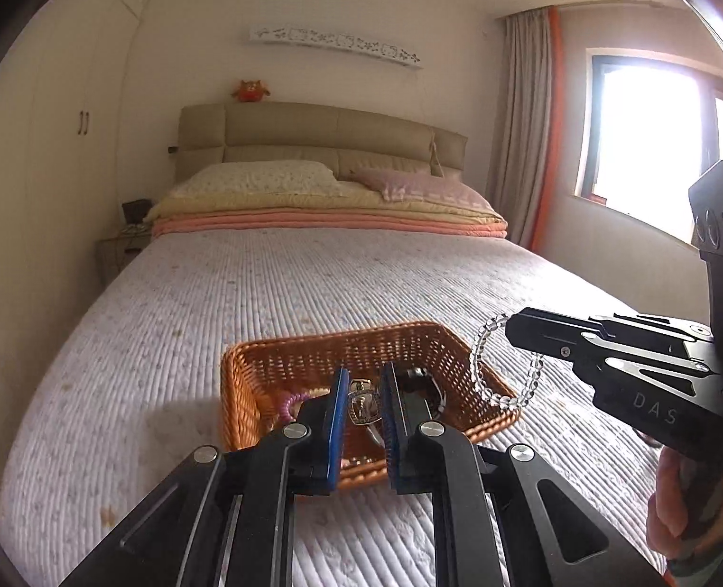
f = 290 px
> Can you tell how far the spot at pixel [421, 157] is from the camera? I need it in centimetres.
approximately 175.6 centimetres
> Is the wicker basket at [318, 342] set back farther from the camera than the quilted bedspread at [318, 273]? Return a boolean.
false
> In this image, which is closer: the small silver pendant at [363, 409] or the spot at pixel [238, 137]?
the small silver pendant at [363, 409]
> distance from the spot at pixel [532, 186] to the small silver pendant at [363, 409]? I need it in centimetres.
approximately 209.4 centimetres
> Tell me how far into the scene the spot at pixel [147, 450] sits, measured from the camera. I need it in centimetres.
approximately 20.8 centimetres
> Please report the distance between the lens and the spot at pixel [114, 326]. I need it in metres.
approximately 0.376 metres
